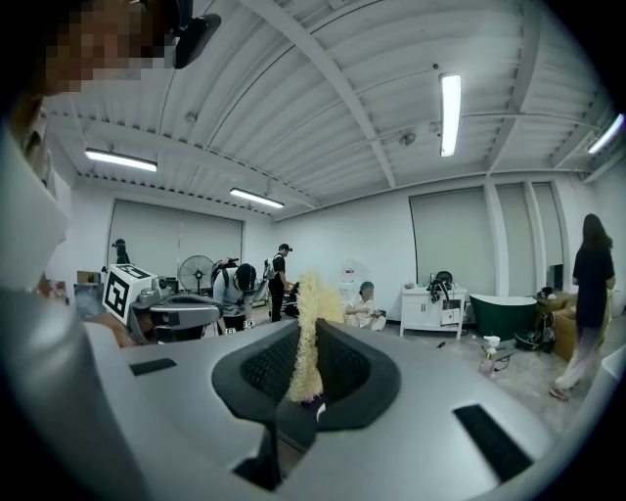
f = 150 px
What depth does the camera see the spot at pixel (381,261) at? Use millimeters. Roughly 2803mm from the viewpoint.
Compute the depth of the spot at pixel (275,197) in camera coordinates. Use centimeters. Close to 341.5cm.
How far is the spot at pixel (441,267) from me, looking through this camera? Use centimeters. I'd say 218.7cm.
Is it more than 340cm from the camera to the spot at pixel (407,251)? no
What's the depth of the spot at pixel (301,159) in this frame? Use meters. Maybe 2.079m.
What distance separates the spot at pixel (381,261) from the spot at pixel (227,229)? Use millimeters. Straight line: 4006mm.
